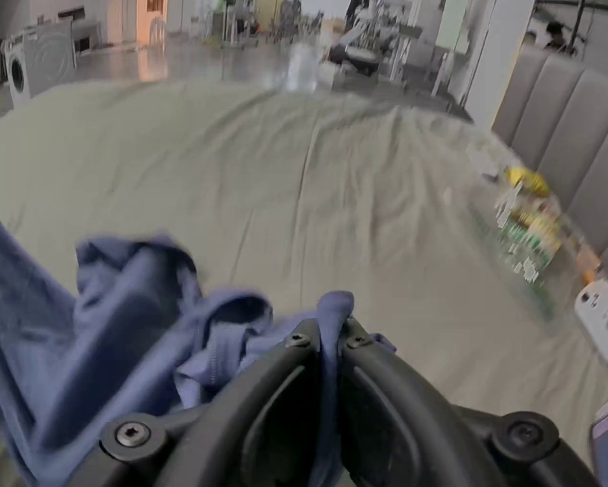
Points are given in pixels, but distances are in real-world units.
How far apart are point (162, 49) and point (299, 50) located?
284.7cm

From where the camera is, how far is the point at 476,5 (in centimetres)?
208.3

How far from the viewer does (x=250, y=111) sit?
23.99 inches

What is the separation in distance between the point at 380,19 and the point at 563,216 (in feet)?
12.84

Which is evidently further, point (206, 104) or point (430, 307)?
point (206, 104)

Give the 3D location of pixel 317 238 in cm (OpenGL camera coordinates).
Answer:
(1.7, 0.6, -34.4)

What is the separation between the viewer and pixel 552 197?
0.47m

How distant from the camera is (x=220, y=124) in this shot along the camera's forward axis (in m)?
0.54

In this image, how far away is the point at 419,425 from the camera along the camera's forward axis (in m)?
0.05

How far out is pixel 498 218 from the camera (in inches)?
15.04

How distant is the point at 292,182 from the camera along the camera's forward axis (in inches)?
16.48

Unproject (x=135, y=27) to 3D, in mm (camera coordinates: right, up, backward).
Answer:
(-4503, 5167, -4589)

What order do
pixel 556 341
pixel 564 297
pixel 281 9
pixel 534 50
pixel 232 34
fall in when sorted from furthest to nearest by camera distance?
pixel 281 9 → pixel 232 34 → pixel 534 50 → pixel 564 297 → pixel 556 341

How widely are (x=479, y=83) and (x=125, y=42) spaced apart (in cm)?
774.7

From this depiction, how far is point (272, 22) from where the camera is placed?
4.99 m

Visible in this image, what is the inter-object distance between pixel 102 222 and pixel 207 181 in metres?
0.17

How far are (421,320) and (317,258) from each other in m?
0.14

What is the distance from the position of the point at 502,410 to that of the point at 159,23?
723.6 centimetres

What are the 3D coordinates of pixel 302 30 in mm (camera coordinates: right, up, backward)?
(-145, 4966, -5124)

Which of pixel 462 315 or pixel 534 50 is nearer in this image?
pixel 462 315

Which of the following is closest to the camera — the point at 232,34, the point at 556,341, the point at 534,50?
the point at 556,341

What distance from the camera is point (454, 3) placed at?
231.6cm
